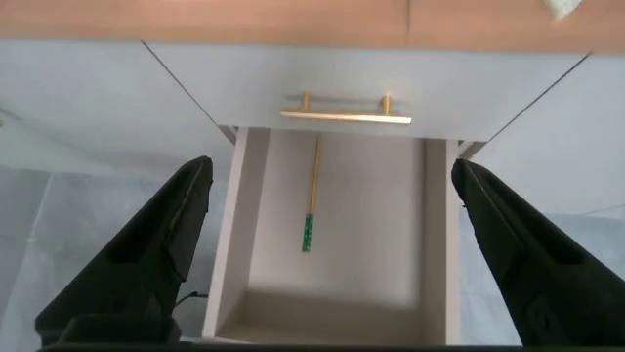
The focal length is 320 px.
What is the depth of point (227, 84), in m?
0.367
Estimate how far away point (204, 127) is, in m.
0.510
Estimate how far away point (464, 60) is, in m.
0.279
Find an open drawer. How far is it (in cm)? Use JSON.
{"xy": [380, 235], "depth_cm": 62.6}
